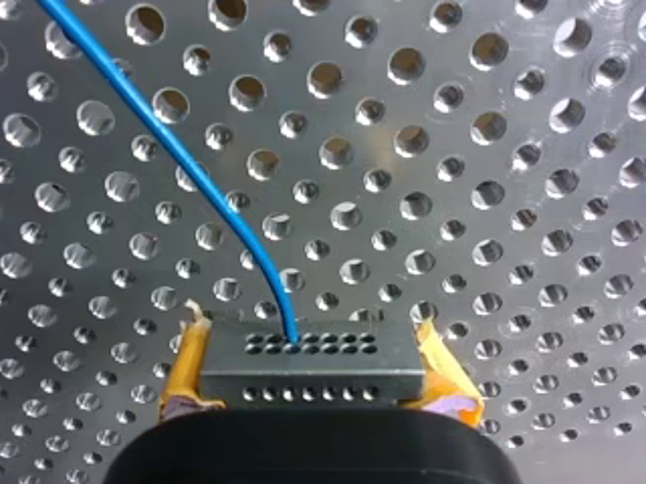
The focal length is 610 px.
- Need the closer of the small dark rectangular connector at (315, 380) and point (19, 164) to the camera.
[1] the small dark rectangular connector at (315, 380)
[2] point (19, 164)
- [1]
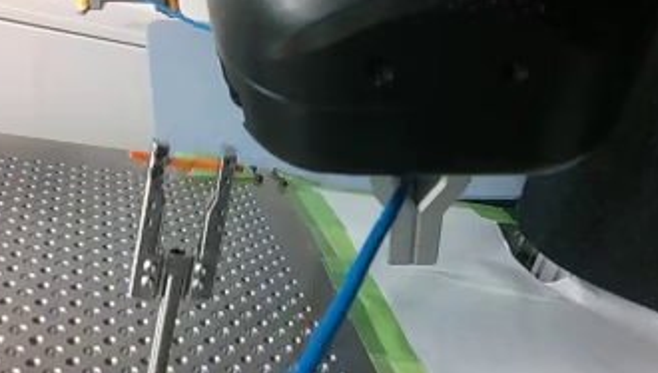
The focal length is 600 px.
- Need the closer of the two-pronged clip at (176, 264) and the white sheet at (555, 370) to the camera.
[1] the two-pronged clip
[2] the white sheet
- [1]
